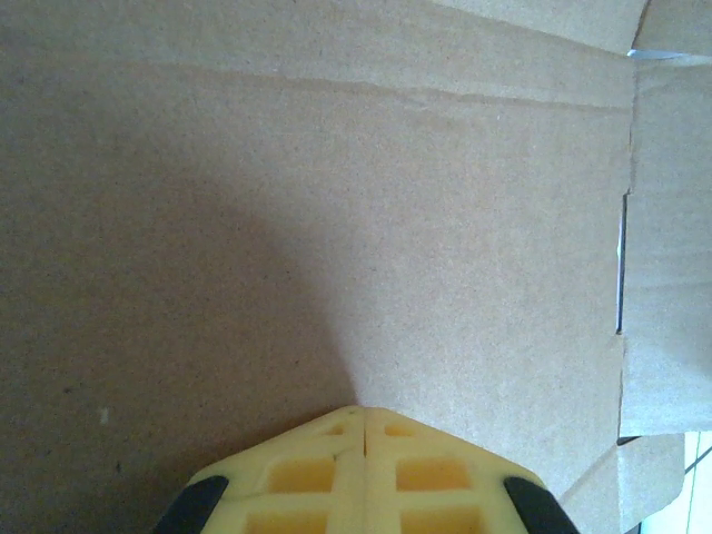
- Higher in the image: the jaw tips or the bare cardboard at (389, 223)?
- the bare cardboard at (389, 223)
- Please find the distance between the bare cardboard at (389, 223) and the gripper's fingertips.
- 45 mm
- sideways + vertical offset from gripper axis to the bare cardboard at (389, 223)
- right 6 mm / up 38 mm
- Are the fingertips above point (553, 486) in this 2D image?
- yes
